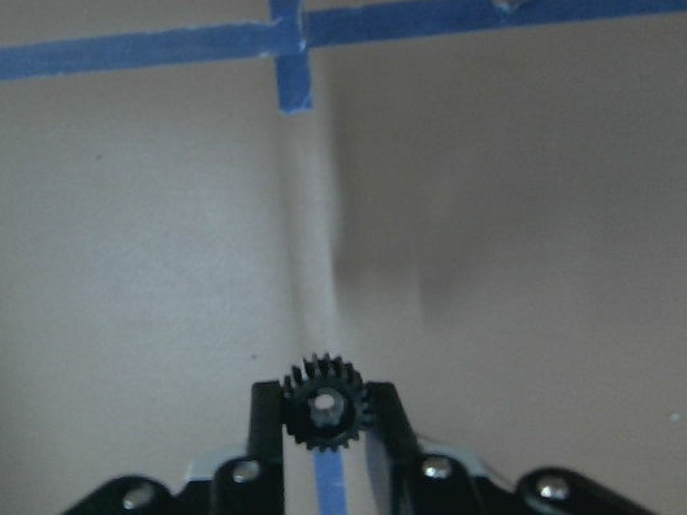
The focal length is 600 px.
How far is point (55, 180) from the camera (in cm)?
19.3
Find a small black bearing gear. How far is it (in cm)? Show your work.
Position in the image: (325, 397)
Edges: (324, 355), (328, 447)
Size in the image = sqrt((328 - 324)**2 + (447 - 355)**2) = 92 px
Physical size ~ 2.2 cm
Depth = focal length * physical size / size in the image = 600 * 2.2 / 92 = 14.3 cm
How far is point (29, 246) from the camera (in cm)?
20.1
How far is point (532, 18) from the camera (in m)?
0.159
